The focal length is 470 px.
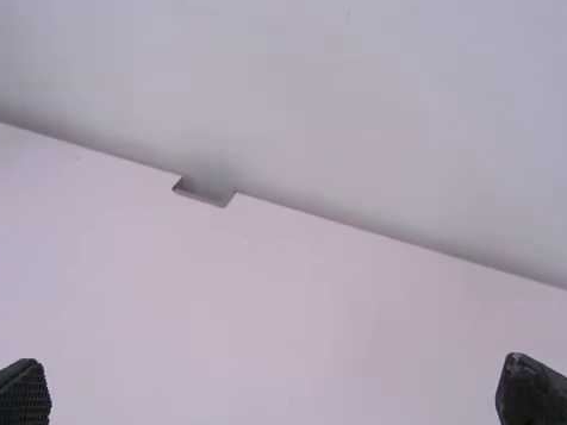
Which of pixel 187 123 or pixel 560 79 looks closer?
pixel 560 79

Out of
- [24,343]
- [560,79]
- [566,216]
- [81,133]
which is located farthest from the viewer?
[81,133]

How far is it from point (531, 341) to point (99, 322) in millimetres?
361

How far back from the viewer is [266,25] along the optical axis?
419mm

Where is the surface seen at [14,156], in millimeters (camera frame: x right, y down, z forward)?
(-307, -64, 520)

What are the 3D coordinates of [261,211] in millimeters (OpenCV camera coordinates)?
(-24, -1, 497)

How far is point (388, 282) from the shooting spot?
1.435 feet

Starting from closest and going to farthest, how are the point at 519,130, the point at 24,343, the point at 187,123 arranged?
the point at 24,343, the point at 519,130, the point at 187,123

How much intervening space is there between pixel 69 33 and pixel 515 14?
430 millimetres

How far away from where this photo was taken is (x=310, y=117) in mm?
458

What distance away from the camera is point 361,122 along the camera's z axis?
44.4 cm

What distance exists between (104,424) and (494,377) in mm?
293

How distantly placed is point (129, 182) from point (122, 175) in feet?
0.057

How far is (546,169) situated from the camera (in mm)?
414

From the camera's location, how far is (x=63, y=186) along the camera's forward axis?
0.490 m

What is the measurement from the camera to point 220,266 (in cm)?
42.8

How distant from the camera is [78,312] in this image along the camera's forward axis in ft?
1.216

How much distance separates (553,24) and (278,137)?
25.3cm

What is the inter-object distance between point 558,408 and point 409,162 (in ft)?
1.285

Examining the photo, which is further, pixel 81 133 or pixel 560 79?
pixel 81 133

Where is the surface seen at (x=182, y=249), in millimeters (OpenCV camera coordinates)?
(-95, 35, 439)

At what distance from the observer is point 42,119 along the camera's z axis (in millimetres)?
580

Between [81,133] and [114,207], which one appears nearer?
[114,207]
